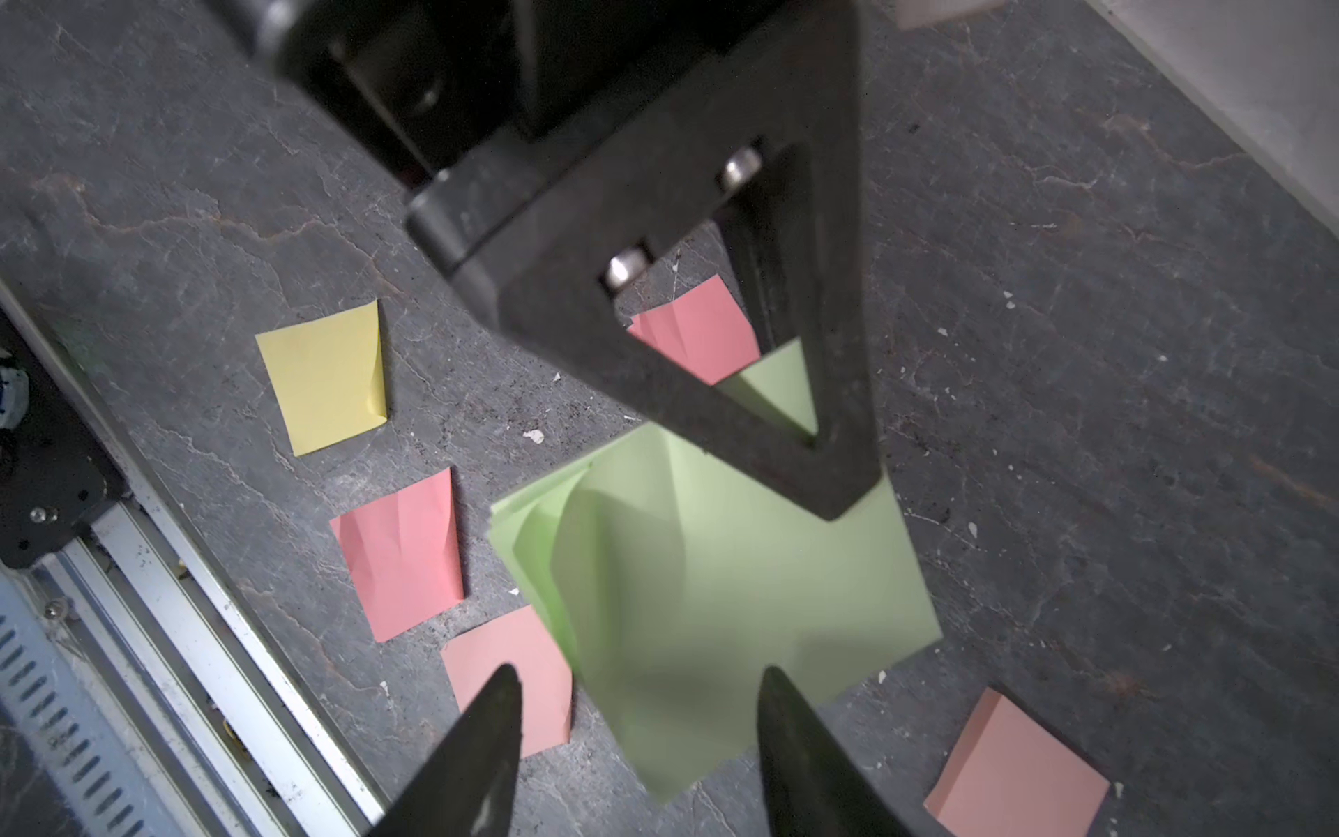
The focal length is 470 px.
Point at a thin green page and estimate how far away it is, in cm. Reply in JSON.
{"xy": [685, 582], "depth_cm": 9.7}
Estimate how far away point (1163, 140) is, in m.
0.345
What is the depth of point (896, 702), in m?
0.289
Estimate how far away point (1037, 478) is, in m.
0.310
